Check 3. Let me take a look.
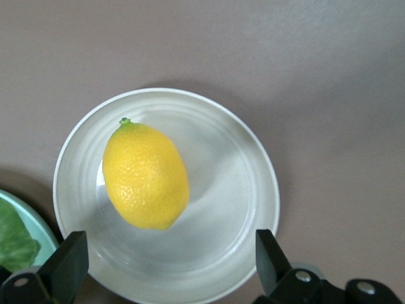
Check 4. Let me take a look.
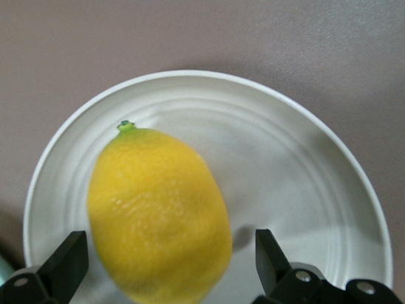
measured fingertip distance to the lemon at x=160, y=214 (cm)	5.5
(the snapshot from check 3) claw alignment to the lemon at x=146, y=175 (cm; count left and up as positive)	2.1, 2.2
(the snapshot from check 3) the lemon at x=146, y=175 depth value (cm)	20.7
